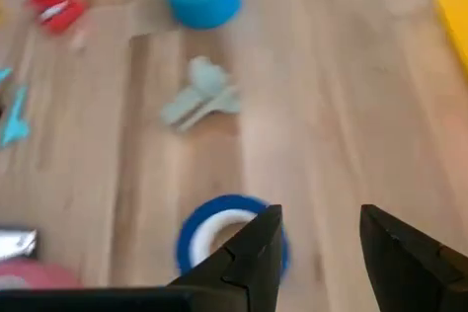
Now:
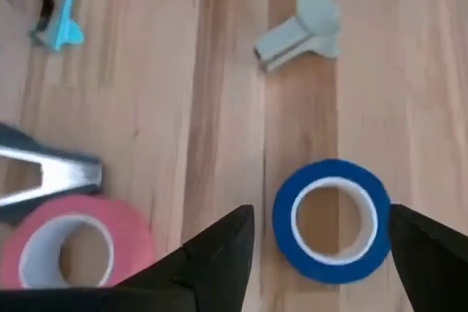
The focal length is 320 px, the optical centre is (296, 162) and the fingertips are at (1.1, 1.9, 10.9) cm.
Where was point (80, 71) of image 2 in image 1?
[24, 158]
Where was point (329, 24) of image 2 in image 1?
[219, 86]
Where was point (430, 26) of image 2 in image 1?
[320, 73]
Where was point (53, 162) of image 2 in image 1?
out of view
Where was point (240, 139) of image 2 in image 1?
[160, 193]
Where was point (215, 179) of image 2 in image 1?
[138, 230]
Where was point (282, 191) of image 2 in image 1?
[186, 227]
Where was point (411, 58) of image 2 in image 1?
[305, 102]
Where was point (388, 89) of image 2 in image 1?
[287, 130]
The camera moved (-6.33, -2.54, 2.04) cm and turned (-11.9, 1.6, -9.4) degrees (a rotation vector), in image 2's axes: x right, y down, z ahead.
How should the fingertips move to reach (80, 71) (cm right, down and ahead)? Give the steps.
Same point in image 1: (24, 158)
Lens distortion: small
Without the rotation = (24, 158) rotated by (11.9, -1.6, 9.4) degrees = (7, 41)
Shift in x = 7 - 80 = -73 px
Pixels from centre = 7 - 296 = -289 px
Depth = (focal length · move right - pixels from centre · move ahead) / shift = (320 · (-6.33) - (-289) · 2.04) / (-73) = (-2025.6 - (-589.56)) / (-73) = -1436.04 / (-73) = 19.7 cm
Right of the camera ≈ -13.5 cm
Down from the camera ≈ -5.7 cm
Offset = (right, down, depth) - fingertips = (-13.5, -5.7, 19.7) - (1.1, 1.9, 10.9) = (-14.6, -7.6, 8.8) cm
Would closing now pinch that exact spot? no
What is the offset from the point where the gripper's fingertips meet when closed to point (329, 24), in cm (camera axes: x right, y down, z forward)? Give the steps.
Same point in image 1: (219, 86)
Lens distortion: small
Without the rotation = (219, 86) rotated by (11.9, -1.6, 9.4) degrees = (223, -3)
Shift in x = 223 - 329 = -106 px
Pixels from centre = 223 - 296 = -73 px
Depth = (focal length · move right - pixels from centre · move ahead) / shift = (320 · (-6.33) - (-73) · 2.04) / (-106) = (-2025.6 - (-148.92)) / (-106) = -1876.68 / (-106) = 17.7 cm
Right of the camera = (x - centre x) · depth / focal length = (329 - 296) · 17.7 / 320 = 1.8 cm
Down from the camera = (y - centre y) · depth / focal length = (24 - 162) · 17.7 / 320 = -7.6 cm
Offset = (right, down, depth) - fingertips = (1.8, -7.6, 17.7) - (1.1, 1.9, 10.9) = (0.7, -9.5, 6.8) cm
Would closing now pinch that exact spot? no
